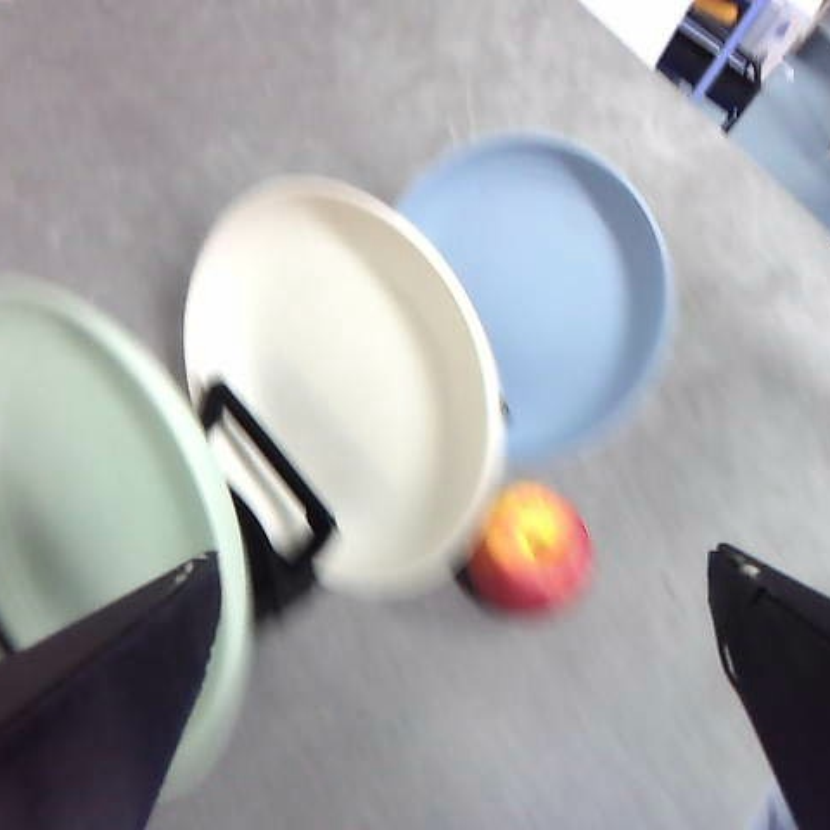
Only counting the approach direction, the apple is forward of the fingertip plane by 27.3 centimetres.
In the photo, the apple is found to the right of the gripper.
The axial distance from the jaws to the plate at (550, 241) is 38.7 centimetres.
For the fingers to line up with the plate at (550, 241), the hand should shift 5.3 centimetres right.
